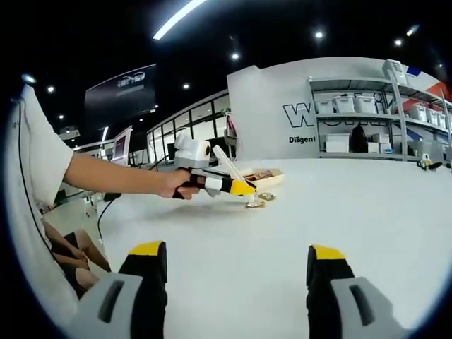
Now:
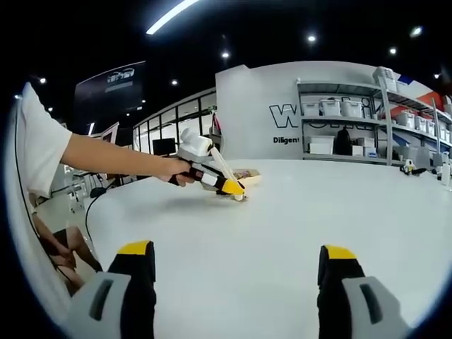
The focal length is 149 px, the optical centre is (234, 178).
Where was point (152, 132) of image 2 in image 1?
[167, 136]
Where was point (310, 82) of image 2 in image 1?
[322, 80]
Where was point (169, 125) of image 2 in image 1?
[183, 129]
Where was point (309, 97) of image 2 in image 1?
[322, 94]
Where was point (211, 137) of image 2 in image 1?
[226, 139]
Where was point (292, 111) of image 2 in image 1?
[306, 110]
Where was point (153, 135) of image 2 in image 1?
[168, 140]
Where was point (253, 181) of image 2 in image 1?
[275, 181]
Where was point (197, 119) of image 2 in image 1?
[211, 122]
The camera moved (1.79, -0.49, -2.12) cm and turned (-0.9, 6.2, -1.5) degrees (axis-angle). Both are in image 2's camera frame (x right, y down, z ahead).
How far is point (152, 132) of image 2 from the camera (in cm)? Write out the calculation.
Same point in image 1: (167, 136)
Lens distortion: too large to triangulate
Estimated depth ~ 453.0 cm
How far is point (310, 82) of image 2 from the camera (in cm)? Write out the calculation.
Same point in image 1: (322, 80)
Lens distortion: too large to triangulate
Estimated depth ~ 159.2 cm
